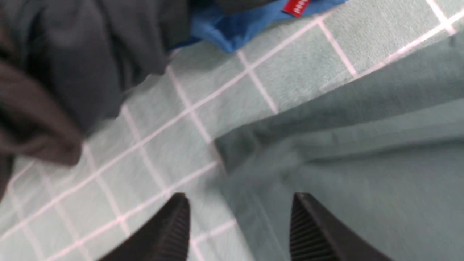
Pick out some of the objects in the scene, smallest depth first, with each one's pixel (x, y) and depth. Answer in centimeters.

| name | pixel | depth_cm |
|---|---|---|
| dark gray cloth | [382, 150] | 16.6 |
| dark gray cloth | [86, 53] | 17.2 |
| blue cloth | [209, 23] | 18.2 |
| dark brown cloth | [33, 124] | 19.7 |

